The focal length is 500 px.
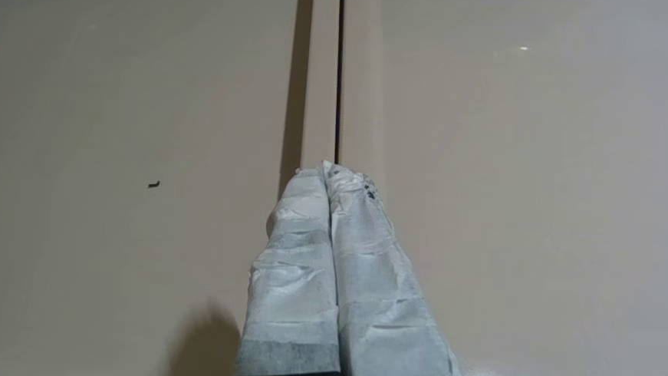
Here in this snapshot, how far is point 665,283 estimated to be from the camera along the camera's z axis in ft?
0.767

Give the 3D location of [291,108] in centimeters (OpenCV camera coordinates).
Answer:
(-2.4, -4.4, 27.3)

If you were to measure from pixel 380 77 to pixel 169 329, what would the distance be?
0.176 metres

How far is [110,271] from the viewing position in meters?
0.219

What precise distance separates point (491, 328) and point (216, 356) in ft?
0.388

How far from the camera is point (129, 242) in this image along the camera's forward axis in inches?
8.91

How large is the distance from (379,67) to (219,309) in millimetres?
164

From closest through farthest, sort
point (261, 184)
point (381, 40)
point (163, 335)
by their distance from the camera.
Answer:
point (163, 335), point (261, 184), point (381, 40)

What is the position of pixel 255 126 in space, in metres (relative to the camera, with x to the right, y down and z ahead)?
(-0.043, -0.033, 0.265)

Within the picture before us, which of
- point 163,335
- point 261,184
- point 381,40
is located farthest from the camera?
point 381,40

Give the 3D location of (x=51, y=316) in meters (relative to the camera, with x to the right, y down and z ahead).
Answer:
(-0.126, 0.057, 0.206)

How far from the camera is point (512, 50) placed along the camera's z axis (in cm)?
30.3

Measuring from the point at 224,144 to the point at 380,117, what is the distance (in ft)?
0.278

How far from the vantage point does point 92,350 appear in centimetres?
20.0

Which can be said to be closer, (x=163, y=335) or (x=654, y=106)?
(x=163, y=335)

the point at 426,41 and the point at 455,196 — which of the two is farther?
the point at 426,41

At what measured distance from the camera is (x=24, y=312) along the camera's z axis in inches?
8.09

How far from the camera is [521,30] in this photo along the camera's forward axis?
312mm

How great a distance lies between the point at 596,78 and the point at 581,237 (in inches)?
4.12

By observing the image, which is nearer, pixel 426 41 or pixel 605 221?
pixel 605 221

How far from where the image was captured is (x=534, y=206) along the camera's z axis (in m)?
0.250

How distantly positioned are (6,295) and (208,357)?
99 mm

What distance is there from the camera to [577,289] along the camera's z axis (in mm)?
229
